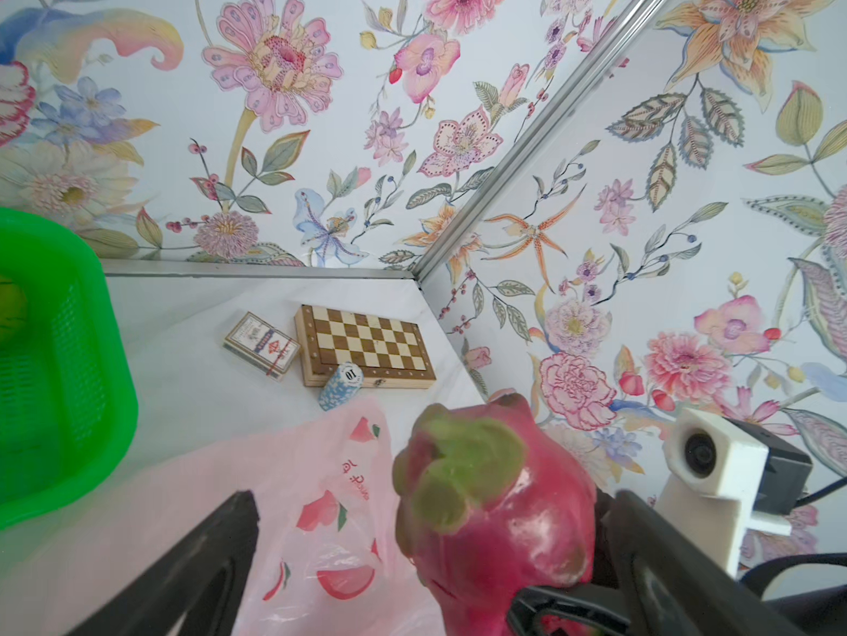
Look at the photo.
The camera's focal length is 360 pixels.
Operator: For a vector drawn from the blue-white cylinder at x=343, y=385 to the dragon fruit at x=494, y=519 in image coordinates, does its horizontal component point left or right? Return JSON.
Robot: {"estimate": "right"}
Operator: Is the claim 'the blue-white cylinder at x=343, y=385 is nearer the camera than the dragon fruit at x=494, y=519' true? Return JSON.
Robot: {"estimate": "no"}
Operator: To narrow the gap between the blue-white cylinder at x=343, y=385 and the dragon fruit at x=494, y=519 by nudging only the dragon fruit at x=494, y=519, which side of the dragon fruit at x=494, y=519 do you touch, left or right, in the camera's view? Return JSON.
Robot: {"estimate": "right"}
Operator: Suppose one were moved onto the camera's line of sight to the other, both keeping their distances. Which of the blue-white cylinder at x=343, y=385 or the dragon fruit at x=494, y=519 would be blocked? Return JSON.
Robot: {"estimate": "the blue-white cylinder"}
